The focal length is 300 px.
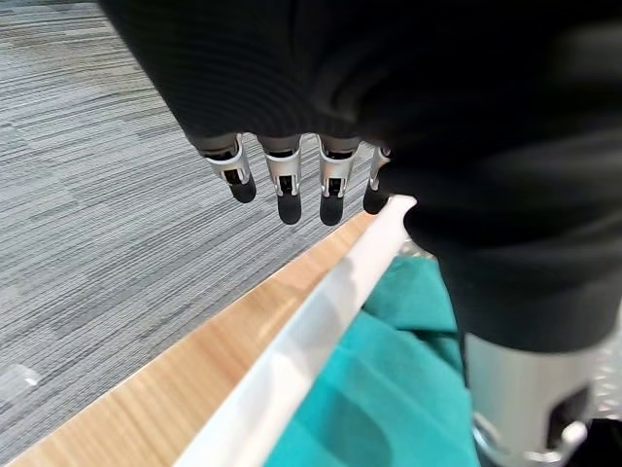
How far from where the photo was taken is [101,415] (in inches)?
5.62

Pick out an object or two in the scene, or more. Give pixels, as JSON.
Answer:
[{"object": "teal cloth", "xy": [390, 390]}]

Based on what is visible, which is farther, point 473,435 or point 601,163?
point 473,435

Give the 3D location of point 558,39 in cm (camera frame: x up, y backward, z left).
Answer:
(2.9, -4.1, -3.3)

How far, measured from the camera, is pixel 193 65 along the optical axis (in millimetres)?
64

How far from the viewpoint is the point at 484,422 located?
0.079 m

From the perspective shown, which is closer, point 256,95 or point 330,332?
point 256,95

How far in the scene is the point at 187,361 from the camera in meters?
0.169

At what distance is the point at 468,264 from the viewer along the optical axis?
60mm

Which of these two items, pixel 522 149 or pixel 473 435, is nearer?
pixel 522 149

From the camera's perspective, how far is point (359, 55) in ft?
0.176

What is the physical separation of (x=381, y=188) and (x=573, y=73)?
3.7 centimetres

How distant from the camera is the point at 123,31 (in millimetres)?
60

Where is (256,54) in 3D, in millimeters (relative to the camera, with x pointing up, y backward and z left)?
(38, -60, 12)

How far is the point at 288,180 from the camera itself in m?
0.157

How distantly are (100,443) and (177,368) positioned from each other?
0.043 metres
